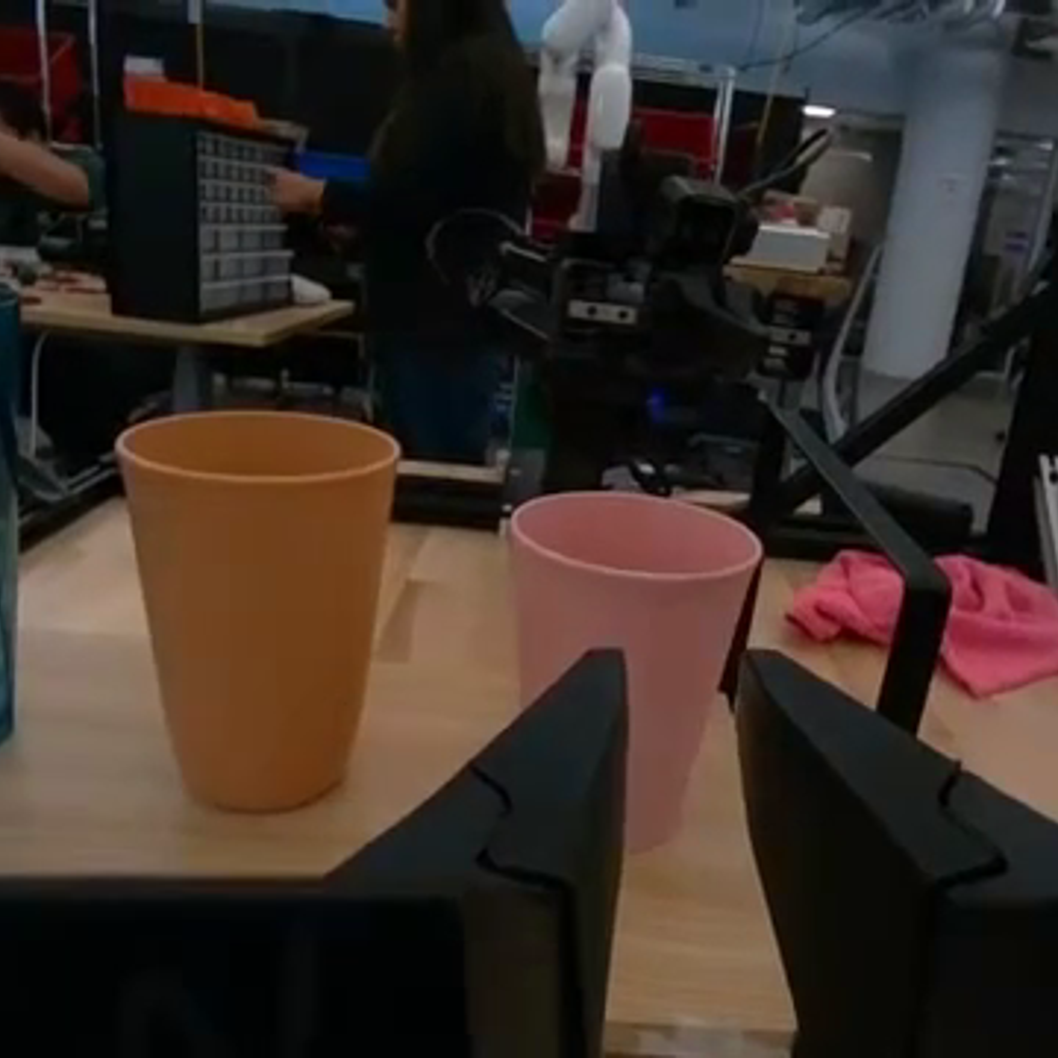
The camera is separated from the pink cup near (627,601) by 0.28 meters.
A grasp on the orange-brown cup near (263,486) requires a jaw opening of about 0.07 meters.
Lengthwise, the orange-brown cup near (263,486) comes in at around 0.14 meters.
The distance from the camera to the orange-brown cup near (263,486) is 0.27 meters.
